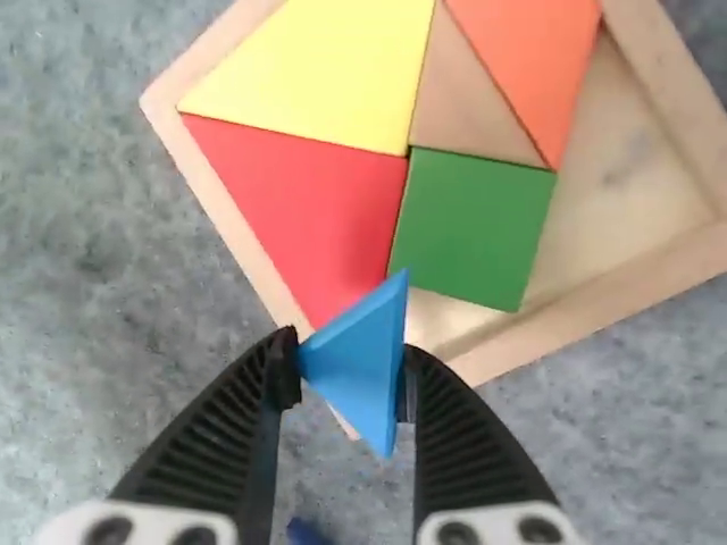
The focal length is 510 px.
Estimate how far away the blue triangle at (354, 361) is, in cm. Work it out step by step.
Physical size ≈ 2.5 cm
Endpoints: (299, 358), (403, 364)
Size in pixels = √((403 - 299)² + (364 - 358)²) = 104 px
Distance from the camera = focal length × physical size / size in pixels = 510 × 2.5 / 104 = 12.3 cm
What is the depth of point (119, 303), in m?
0.217
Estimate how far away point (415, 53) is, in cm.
14.5
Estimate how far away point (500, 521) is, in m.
0.078
